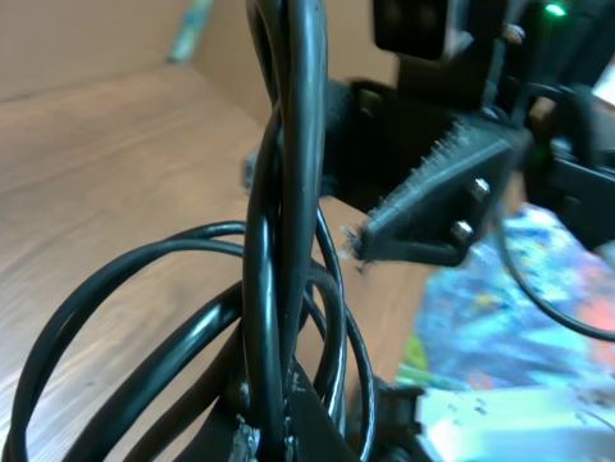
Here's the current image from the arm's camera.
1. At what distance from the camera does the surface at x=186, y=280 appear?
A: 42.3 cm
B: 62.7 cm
B
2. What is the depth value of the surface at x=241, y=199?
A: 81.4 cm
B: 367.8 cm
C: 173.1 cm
A
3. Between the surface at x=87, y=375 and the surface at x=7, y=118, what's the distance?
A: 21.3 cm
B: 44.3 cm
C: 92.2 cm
B
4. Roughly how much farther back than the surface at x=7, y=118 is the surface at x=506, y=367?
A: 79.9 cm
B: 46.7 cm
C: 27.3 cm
B
